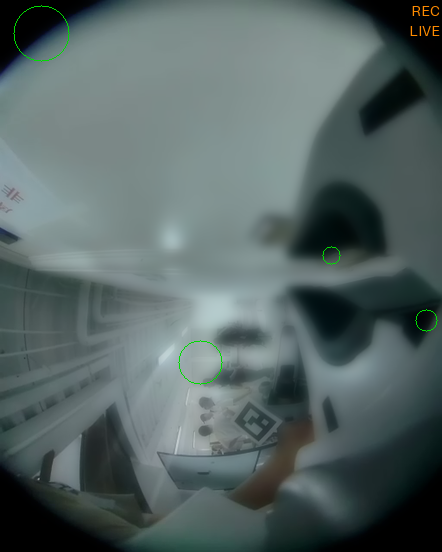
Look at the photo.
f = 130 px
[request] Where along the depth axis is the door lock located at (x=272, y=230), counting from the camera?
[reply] 7.2 in
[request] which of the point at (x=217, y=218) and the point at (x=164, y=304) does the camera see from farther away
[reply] The point at (x=164, y=304)
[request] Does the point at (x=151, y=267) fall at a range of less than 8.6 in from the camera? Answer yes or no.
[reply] No
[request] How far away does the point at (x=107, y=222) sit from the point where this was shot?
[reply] 6.1 in
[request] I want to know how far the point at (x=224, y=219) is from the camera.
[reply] 7.0 in
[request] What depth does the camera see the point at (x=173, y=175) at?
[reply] 4.0 in
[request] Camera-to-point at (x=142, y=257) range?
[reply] 11.5 in
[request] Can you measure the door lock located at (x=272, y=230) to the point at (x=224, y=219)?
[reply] 2.9 in
